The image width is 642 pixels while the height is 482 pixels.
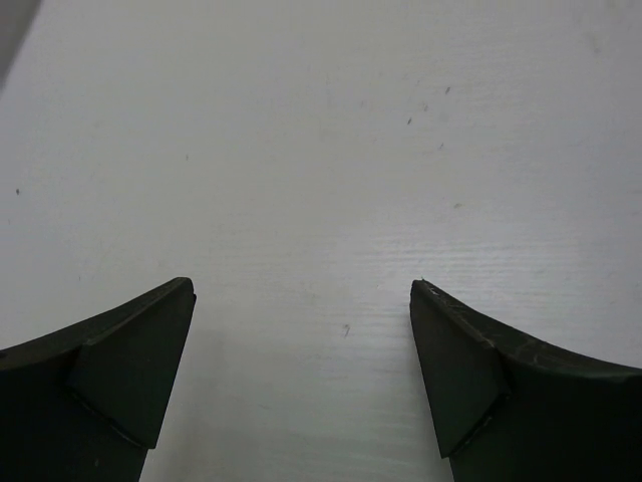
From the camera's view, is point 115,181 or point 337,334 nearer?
point 337,334

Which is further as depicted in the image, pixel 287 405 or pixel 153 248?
pixel 153 248

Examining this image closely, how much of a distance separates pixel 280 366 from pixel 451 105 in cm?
15.7

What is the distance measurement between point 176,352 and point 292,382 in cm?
5.4

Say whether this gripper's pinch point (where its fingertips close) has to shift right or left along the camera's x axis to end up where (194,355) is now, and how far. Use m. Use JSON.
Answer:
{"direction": "left", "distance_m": 0.050}

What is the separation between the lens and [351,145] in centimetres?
20.9

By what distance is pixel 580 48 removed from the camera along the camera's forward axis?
0.206 meters

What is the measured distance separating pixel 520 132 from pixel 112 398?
20.2cm

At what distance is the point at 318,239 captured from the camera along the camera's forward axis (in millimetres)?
191

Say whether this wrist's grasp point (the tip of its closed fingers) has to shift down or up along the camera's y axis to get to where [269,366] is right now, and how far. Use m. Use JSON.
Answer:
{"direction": "down", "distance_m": 0.036}

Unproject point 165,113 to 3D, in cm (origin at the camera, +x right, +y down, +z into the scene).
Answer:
(-9.4, -8.3, 24.9)

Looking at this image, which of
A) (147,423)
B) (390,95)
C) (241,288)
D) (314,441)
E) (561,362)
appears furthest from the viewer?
(390,95)

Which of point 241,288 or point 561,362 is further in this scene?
point 241,288

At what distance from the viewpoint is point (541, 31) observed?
0.706 feet

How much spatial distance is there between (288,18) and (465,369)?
0.830 feet

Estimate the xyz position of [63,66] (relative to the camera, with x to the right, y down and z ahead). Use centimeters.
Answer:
(-18.8, -13.4, 29.4)

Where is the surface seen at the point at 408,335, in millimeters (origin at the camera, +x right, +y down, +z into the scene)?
(40, 38, 164)

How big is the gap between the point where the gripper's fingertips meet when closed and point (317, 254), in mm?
41

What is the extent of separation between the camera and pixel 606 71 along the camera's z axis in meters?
0.197

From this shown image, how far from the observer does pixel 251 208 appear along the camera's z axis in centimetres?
20.7

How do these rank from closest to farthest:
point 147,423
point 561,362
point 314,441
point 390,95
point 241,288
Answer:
point 561,362
point 147,423
point 314,441
point 241,288
point 390,95

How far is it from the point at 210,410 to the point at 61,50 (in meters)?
0.300

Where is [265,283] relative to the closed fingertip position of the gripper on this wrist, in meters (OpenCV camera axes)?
(-0.018, 0.002, 0.038)

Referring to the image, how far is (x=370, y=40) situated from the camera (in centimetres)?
23.9

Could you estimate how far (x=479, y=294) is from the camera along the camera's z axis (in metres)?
0.166

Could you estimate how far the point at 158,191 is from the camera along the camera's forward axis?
8.85 inches

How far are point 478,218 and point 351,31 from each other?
0.147 meters
